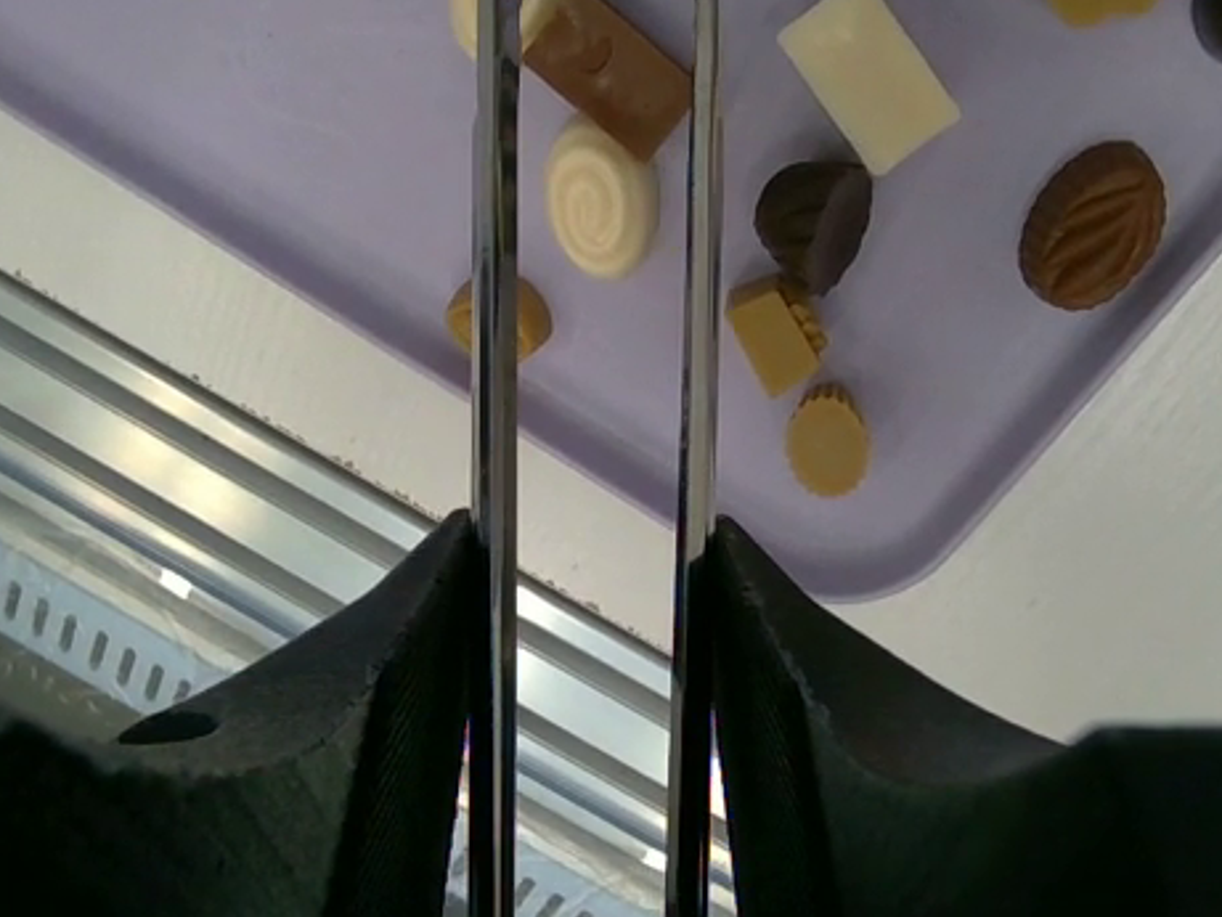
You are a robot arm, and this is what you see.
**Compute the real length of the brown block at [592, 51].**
Maybe 1.4 inches.

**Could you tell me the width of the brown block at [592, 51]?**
It's about 0.8 inches across.

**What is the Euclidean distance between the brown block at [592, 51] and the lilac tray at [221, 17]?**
About 3.8 inches, straight-line.

